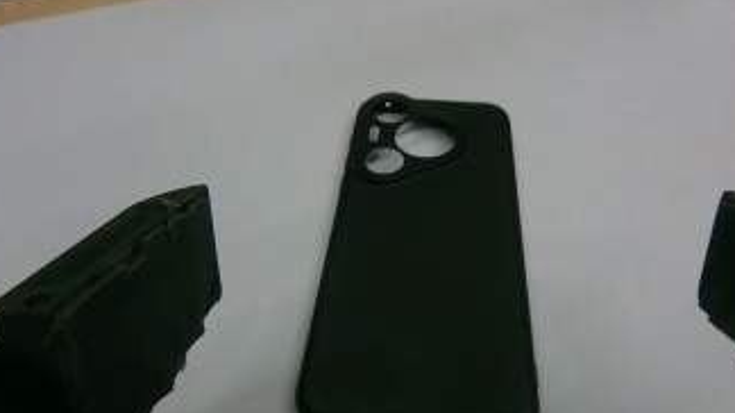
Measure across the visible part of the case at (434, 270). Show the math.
Real span ≈ 7.5 cm
Edges: (326, 262), (525, 277)
Span in the image = √((525 − 326)² + (277 − 262)²) = 200 px
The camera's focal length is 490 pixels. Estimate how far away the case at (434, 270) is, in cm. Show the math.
Depth = focal length × real span ÷ span in the image = 490 × 7.5 ÷ 200 = 18.4 cm
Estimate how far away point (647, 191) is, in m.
0.226
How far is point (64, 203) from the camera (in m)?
0.212
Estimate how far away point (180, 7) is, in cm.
32.9
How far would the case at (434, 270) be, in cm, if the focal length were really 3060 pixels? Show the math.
Depth = focal length × real span ÷ span in the image = 3060 × 7.5 ÷ 200 = 114.8 cm
